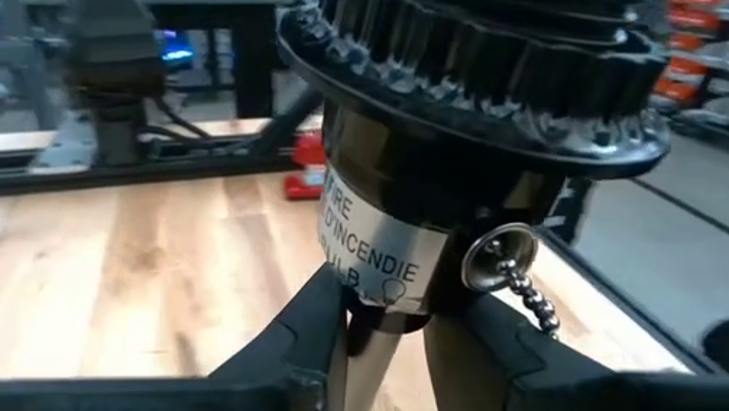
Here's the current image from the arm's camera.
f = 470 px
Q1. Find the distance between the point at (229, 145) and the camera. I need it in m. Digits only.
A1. 0.528

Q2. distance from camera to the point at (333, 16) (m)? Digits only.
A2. 0.072

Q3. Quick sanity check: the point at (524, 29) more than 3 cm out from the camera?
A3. Yes.

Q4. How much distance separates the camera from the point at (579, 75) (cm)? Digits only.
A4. 6.4

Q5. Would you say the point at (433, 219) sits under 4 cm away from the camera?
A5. No.

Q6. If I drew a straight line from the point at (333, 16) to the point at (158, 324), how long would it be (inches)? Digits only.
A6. 11.5

